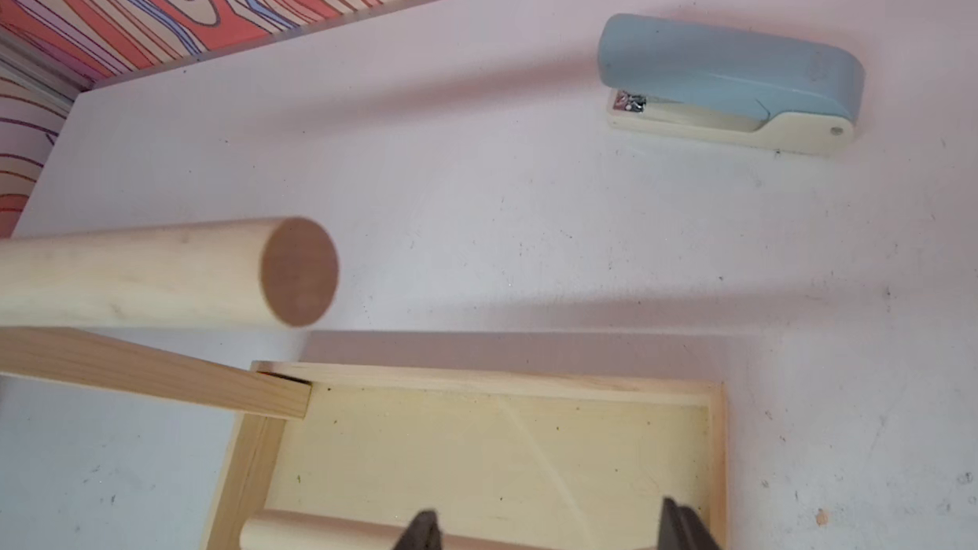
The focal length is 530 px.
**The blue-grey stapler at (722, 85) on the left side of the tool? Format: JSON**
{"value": false}

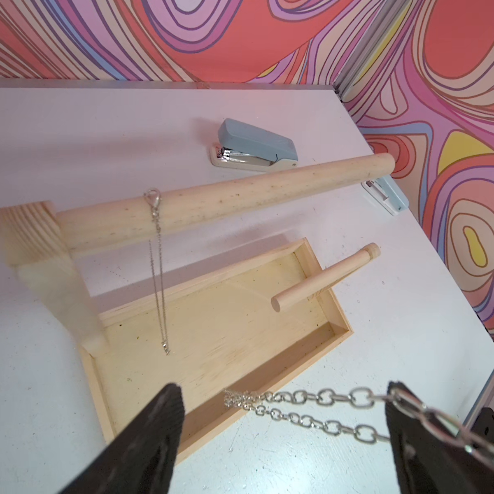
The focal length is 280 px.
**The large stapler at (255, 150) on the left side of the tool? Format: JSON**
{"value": true}

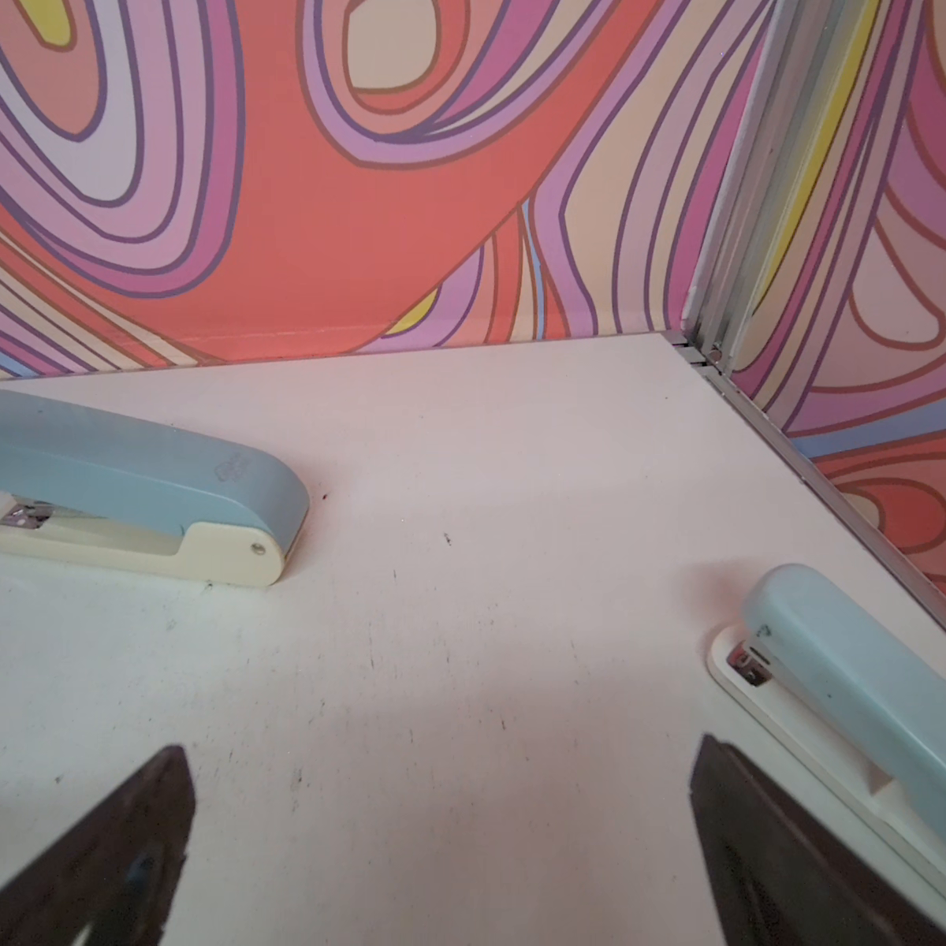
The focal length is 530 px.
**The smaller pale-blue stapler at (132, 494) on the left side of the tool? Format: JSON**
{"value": true}

